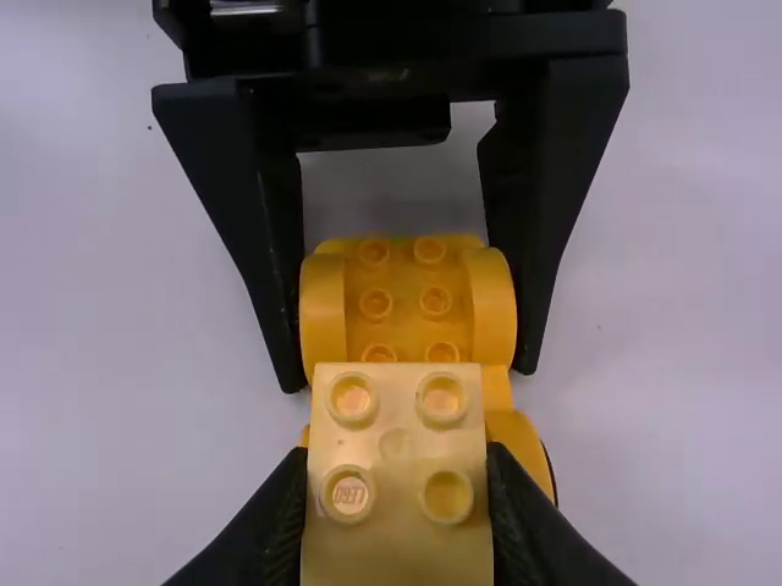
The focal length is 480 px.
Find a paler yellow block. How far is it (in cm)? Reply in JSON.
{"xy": [397, 499], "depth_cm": 8.2}
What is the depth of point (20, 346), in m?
0.14
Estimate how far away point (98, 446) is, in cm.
13.3
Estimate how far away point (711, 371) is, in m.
0.15
